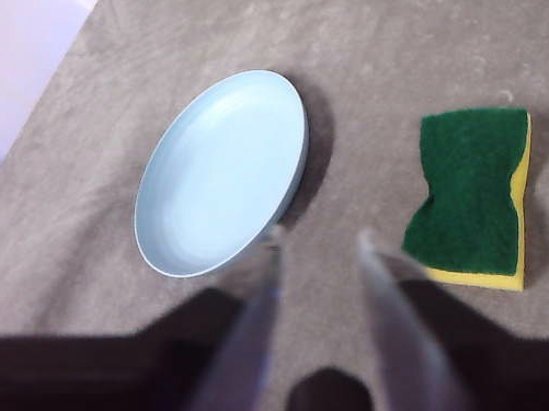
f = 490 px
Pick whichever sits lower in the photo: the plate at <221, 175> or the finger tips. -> The finger tips
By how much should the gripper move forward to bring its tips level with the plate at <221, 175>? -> 12.1 in
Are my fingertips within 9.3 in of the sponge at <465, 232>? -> Yes
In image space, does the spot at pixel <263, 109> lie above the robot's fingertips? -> Yes
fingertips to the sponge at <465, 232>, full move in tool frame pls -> Right 3.1 in, down 2.8 in, forward 4.8 in
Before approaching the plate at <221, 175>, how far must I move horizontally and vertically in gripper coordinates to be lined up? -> Left 3.7 in, down 4.8 in
